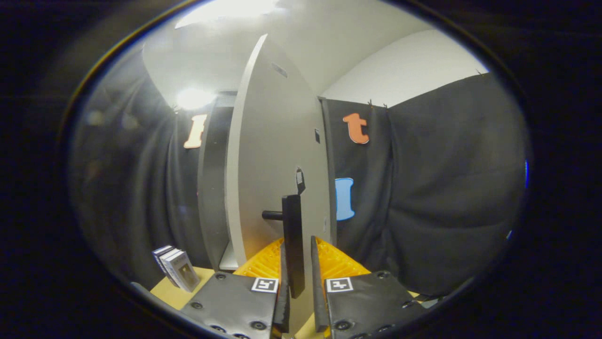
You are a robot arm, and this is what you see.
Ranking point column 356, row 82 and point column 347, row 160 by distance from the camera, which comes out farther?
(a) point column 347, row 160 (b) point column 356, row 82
(b)

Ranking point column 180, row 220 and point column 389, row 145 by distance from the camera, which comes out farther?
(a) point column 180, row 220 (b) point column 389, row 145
(b)

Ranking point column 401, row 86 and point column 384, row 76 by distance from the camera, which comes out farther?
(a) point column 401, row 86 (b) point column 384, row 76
(b)

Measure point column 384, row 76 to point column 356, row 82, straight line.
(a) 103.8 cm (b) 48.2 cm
(b)

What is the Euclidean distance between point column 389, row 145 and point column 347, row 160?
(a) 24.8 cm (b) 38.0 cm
(b)

